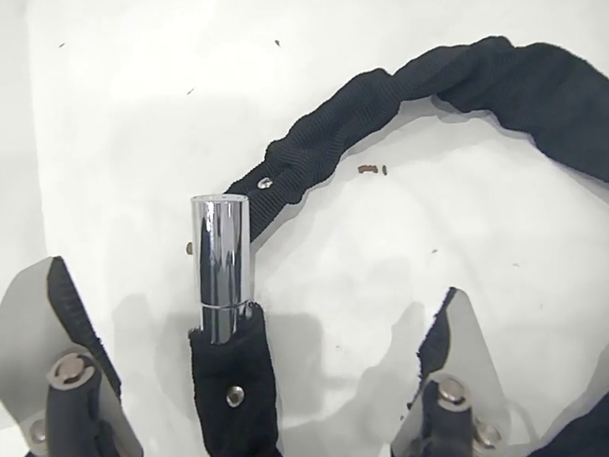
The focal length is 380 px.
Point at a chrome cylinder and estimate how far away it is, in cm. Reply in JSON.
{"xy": [223, 260], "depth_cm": 11.9}
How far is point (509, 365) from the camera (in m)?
0.134
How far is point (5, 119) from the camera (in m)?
0.181
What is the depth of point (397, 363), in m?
0.138
